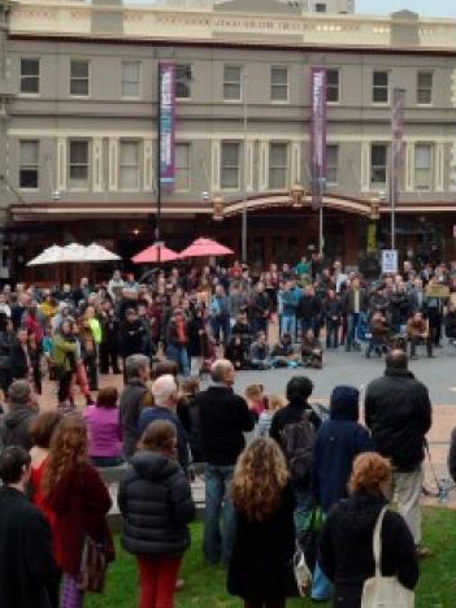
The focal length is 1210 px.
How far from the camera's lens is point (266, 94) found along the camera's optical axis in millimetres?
46236

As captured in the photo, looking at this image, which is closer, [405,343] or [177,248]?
[405,343]

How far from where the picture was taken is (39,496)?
328 inches

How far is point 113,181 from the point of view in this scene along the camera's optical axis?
44766mm

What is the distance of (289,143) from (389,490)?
131 ft

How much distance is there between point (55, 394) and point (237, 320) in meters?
4.58

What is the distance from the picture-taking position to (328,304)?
2850 cm

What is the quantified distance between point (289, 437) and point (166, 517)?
184 centimetres

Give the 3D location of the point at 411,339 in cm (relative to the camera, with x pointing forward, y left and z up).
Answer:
(2595, -393, -77)

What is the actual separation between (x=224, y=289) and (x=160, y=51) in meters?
17.7

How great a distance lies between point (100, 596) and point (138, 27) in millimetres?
37044

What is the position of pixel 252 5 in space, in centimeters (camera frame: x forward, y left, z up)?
(4647, -95, 1144)

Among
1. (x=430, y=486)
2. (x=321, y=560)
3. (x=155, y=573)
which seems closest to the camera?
(x=321, y=560)

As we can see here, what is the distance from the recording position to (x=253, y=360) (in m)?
25.7

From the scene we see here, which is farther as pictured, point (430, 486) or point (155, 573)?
point (430, 486)

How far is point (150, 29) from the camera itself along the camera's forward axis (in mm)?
45196

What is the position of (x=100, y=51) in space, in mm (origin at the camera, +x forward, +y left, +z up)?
(44775, 4691, 9313)

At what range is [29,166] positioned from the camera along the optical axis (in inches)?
1737

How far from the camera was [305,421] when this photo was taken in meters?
10.1

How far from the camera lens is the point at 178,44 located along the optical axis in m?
45.3

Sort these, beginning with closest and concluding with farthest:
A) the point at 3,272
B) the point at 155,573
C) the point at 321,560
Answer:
the point at 321,560
the point at 155,573
the point at 3,272

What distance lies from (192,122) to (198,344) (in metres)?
21.6

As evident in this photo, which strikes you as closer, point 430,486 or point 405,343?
point 430,486
